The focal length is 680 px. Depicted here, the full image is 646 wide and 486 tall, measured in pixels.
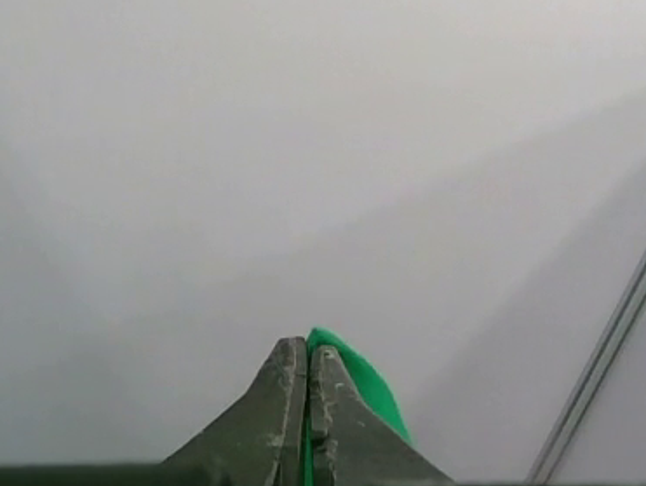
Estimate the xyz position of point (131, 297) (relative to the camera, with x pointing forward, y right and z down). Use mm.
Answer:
(809, -229, 65)

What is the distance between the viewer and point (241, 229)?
0.820 metres

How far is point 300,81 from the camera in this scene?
76.7cm

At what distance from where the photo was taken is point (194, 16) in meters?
0.702

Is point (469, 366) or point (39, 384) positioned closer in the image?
point (39, 384)

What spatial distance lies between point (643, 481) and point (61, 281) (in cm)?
88.9

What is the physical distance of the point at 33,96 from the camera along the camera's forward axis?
2.240ft

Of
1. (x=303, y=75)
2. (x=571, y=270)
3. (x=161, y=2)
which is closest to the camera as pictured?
(x=161, y=2)

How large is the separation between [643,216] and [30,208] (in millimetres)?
859

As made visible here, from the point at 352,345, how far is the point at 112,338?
1.072 ft

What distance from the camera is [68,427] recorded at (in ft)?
2.809

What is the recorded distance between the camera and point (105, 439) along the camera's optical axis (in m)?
0.882

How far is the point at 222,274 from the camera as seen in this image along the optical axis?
83.7 centimetres

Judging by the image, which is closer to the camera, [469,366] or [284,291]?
[284,291]

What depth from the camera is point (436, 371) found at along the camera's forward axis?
3.372 feet

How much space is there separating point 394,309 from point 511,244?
0.192 m

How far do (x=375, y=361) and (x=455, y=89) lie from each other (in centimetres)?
39.6

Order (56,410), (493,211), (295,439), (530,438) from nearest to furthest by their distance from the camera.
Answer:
(295,439) → (56,410) → (493,211) → (530,438)

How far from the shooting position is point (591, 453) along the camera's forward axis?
1.113 meters

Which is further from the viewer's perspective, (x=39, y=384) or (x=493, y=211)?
(x=493, y=211)

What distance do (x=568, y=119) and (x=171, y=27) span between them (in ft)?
1.738

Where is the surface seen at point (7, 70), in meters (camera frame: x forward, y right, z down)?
(0.666, -0.309, -0.169)

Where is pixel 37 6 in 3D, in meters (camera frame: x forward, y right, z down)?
(0.652, -0.273, -0.226)
